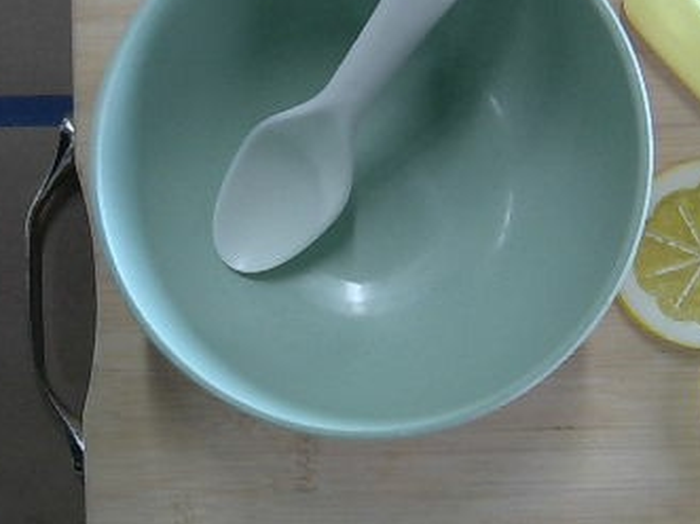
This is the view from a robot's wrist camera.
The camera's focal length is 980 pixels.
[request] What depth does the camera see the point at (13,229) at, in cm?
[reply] About 32.5 centimeters.
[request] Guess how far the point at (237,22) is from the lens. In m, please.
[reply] Estimated at 0.269 meters.
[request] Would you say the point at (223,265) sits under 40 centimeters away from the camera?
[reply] Yes.
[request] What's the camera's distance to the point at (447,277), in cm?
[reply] 28.6 centimeters from the camera.
